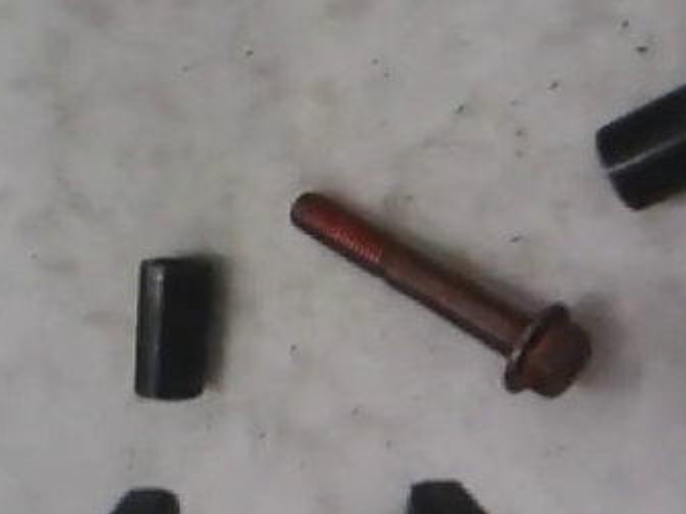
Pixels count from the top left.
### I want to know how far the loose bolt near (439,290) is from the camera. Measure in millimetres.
~215 millimetres

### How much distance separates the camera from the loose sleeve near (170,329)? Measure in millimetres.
~247 millimetres

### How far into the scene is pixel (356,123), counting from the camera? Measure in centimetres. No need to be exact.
~23 centimetres

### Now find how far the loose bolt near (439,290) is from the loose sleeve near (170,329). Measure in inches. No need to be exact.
~3 inches

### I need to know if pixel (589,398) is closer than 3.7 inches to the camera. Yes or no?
no

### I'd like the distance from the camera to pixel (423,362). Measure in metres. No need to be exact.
~0.23 metres

